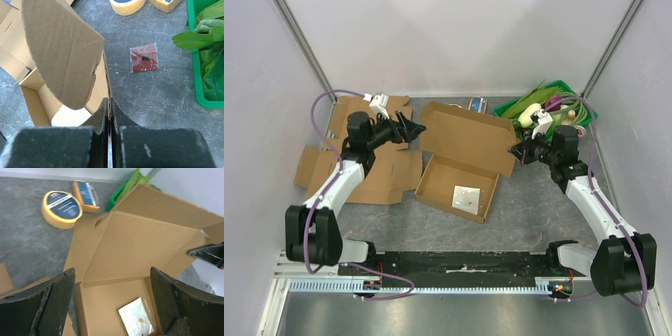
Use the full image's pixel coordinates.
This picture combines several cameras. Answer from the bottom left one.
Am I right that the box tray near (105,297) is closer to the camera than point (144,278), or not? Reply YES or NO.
YES.
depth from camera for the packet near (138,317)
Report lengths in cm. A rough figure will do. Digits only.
42
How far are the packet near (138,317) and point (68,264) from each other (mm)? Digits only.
298
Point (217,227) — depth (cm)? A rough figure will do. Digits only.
32
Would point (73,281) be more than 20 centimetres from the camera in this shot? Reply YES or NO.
NO.
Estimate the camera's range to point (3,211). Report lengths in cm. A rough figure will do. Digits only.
33
